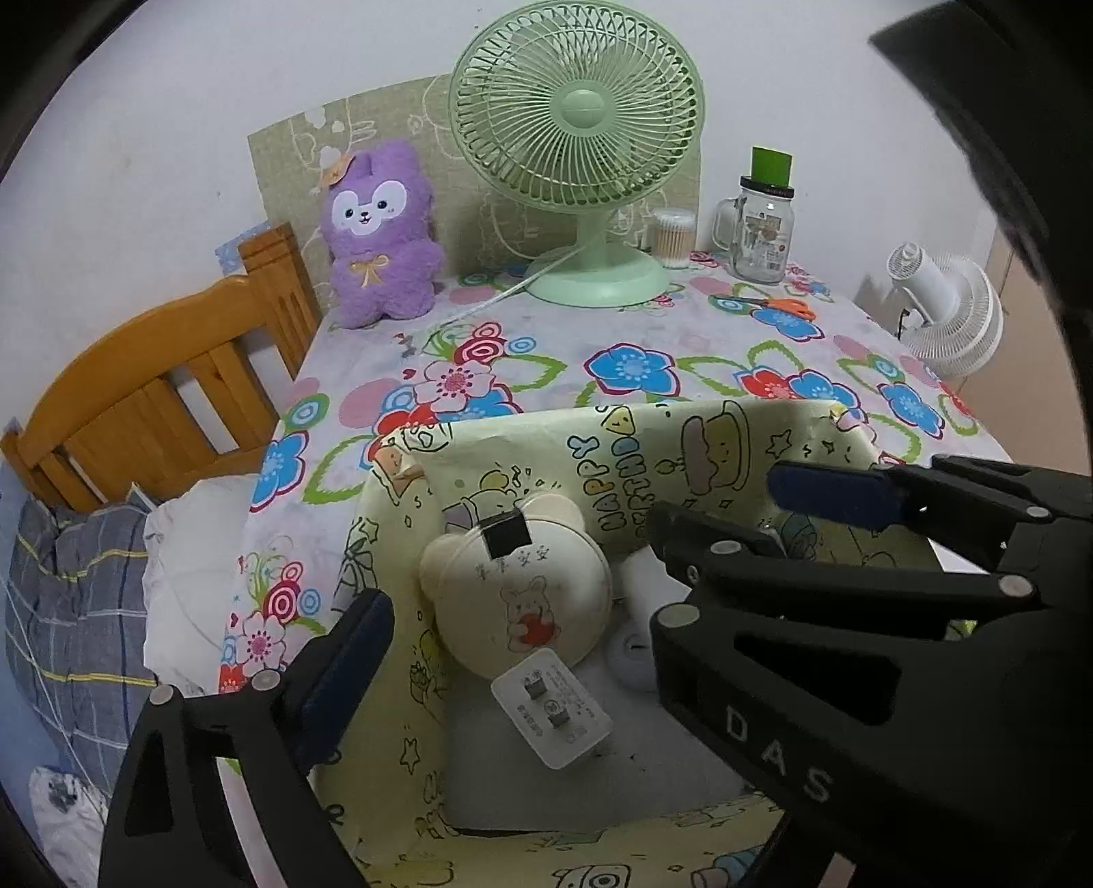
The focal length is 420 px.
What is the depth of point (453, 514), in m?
0.178
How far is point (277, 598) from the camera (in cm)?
21.0
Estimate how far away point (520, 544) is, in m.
0.156
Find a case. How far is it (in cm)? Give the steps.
Location: (518, 594)
Opposite edges: (440, 634), (604, 554)
Size in pixels = √((604 − 440)² + (634 − 554)²) = 182 px
Actual size ≈ 7.1 cm
Distance = focal length × actual size ÷ size in pixels = 420 × 7.1 ÷ 182 = 16.4 cm
